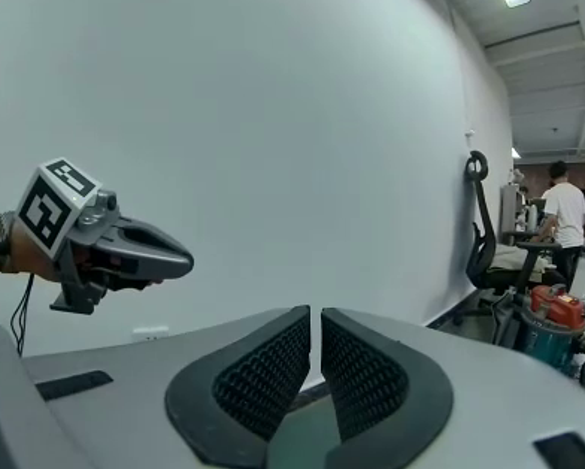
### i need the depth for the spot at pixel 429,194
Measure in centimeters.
Somewhere near 101.9 centimetres.

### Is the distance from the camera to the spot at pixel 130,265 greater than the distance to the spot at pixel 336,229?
no

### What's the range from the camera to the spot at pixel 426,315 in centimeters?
It's about 119.5 centimetres away.

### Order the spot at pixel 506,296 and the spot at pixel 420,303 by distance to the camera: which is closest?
The spot at pixel 506,296.

